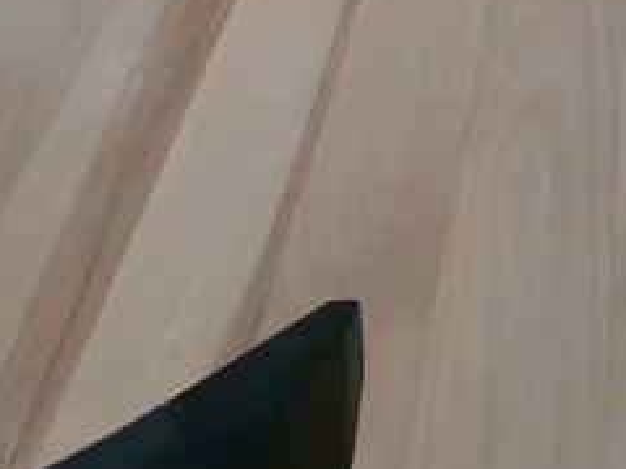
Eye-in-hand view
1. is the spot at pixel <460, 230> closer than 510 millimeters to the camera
Yes
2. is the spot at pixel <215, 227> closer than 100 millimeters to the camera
No
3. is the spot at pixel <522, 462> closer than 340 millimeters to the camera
Yes
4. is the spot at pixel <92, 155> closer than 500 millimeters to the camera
Yes
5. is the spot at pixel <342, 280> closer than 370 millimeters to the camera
Yes
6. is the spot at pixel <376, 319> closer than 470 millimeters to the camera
Yes
